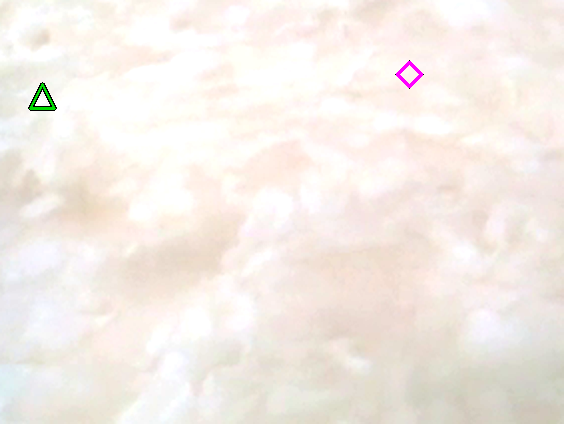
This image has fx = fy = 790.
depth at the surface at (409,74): 373 mm
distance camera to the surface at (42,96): 411 mm
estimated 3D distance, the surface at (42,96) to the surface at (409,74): 185 mm
